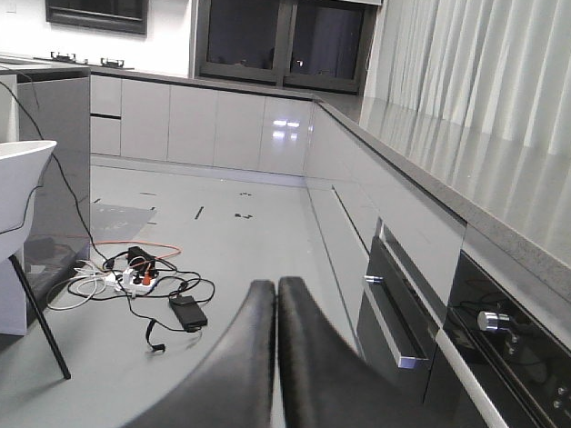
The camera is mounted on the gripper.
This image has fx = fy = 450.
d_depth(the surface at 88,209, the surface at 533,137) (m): 0.4
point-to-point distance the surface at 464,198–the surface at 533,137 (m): 1.1
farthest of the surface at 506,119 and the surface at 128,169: surface at 128,169
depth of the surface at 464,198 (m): 0.9
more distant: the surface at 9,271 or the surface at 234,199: surface at 234,199
